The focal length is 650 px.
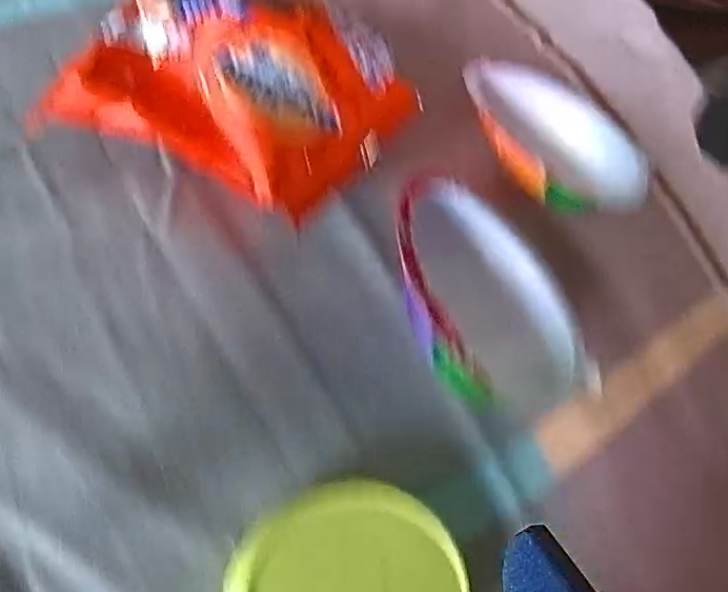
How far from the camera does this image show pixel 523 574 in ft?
0.348

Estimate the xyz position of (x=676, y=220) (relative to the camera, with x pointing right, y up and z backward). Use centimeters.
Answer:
(13.6, 3.4, -25.5)

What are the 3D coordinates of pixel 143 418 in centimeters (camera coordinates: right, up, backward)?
(-4.9, -2.7, -13.8)

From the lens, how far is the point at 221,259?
16.6 centimetres

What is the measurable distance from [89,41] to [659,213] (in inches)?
8.91

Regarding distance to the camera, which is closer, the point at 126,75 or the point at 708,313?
the point at 126,75

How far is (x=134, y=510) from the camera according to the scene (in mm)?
127

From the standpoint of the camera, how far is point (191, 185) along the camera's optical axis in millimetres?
174

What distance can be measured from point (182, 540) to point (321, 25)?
0.136 metres

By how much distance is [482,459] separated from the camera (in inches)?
6.55

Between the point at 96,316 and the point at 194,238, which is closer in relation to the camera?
the point at 96,316

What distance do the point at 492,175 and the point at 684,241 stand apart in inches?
3.82

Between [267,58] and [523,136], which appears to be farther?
[523,136]

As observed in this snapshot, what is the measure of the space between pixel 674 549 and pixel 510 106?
0.516ft

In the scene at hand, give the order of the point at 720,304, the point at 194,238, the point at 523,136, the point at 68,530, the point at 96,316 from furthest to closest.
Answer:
the point at 720,304 → the point at 523,136 → the point at 194,238 → the point at 96,316 → the point at 68,530

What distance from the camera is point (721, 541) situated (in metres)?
0.185

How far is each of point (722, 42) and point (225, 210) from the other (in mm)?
1555

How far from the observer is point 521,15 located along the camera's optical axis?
29.2 centimetres

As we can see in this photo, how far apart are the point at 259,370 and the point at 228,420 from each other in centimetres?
1.5

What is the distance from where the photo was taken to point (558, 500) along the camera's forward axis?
17.0 cm

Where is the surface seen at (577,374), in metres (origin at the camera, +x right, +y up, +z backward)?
(0.057, -0.019, -0.165)

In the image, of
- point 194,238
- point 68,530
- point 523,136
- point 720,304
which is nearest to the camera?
point 68,530

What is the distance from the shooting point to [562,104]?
0.226 m
